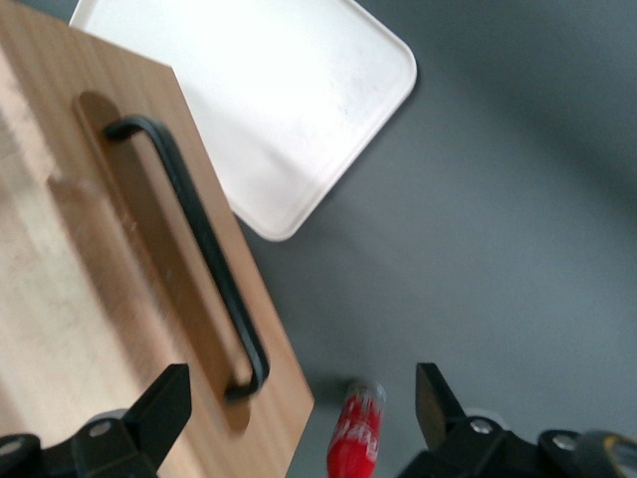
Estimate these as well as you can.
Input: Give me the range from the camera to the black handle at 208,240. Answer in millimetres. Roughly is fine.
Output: The black handle at 208,240 sits about 201 millimeters away.
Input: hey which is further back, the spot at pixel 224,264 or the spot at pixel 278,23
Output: The spot at pixel 278,23 is the more distant one.
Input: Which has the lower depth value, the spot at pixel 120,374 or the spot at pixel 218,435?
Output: The spot at pixel 218,435, it seems.
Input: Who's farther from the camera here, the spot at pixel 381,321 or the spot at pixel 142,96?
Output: That's the spot at pixel 381,321.
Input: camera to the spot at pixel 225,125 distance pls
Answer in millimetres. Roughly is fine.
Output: Roughly 465 millimeters from the viewpoint.
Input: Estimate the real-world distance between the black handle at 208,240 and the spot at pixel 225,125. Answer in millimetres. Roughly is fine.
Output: I get 304 millimeters.
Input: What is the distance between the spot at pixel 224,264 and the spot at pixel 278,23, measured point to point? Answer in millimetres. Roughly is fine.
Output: About 337 millimeters.
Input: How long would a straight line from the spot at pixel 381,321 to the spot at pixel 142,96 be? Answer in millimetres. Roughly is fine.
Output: Around 358 millimeters, point to point.
